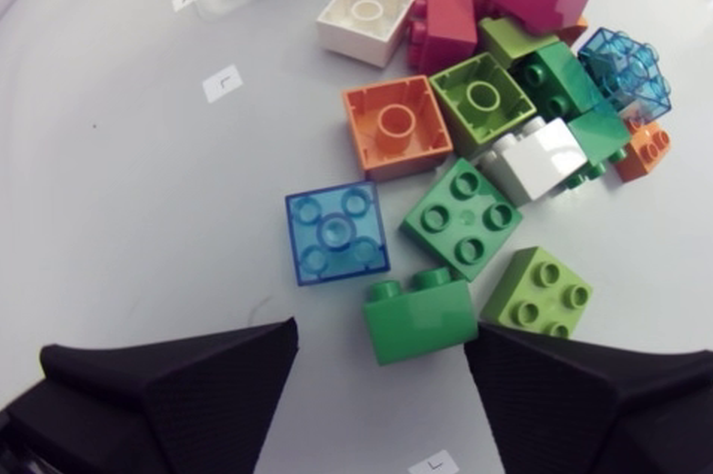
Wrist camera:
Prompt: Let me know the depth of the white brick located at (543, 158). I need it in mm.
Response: 103 mm

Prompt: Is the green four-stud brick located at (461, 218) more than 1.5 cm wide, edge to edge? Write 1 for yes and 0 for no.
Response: 1

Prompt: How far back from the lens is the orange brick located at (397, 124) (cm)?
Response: 11.9 cm

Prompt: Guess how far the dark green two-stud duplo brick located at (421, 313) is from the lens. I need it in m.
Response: 0.098 m

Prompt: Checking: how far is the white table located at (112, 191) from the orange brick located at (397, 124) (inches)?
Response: 5.5 in

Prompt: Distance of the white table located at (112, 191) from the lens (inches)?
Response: 5.0 in

